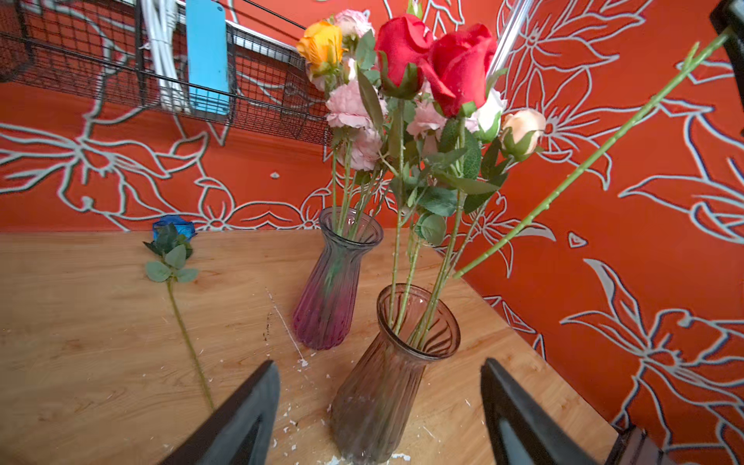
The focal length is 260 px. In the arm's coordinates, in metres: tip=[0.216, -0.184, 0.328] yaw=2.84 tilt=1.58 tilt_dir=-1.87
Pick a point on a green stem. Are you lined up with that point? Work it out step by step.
Green stem: at (197, 365)
Going straight down, the gripper lands: below the image
Gap right in the image: about -0.157 m
Gap up in the image: about 0.186 m
Image right, in the arm's axes = (cos(yaw), sin(yaw)) = (cos(2.84), sin(2.84)) = (-0.955, 0.297)
Image up, in the arm's axes = (-sin(yaw), cos(yaw)) = (-0.297, -0.955)
Move = gap right * image right + gap up * image up = -0.157 * (-0.955, 0.297) + 0.186 * (-0.297, -0.955) = (0.095, -0.224) m
Goal = tip + move = (0.216, -0.184) + (0.095, -0.224) = (0.311, -0.408) m
Distance to move = sqrt(0.095^2 + (-0.224)^2) = 0.243 m
Lined up (within 0.02 m)? 0.243 >= 0.02, so no
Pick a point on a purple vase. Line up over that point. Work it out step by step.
Purple vase: at (321, 318)
Going straight down, the gripper lands: below the image
Gap right in the image: about -0.007 m
Gap up in the image: about 0.257 m
Image right, in the arm's axes = (cos(yaw), sin(yaw)) = (cos(2.84), sin(2.84)) = (-0.955, 0.297)
Image up, in the arm's axes = (-sin(yaw), cos(yaw)) = (-0.297, -0.955)
Move = gap right * image right + gap up * image up = -0.007 * (-0.955, 0.297) + 0.257 * (-0.297, -0.955) = (-0.070, -0.248) m
Goal = tip + move = (0.216, -0.184) + (-0.070, -0.248) = (0.146, -0.432) m
Distance to move = sqrt((-0.070)^2 + (-0.248)^2) = 0.258 m
Lined up already (within 0.02 m)? 0.258 >= 0.02, so no
